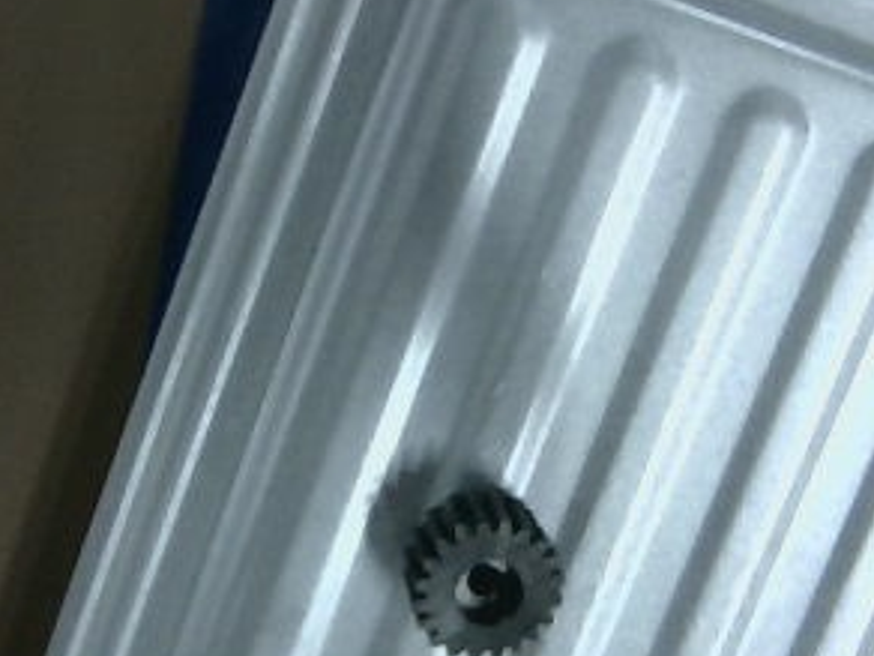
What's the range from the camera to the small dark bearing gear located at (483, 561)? 7.8 inches.
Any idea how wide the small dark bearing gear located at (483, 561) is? 0.8 inches.
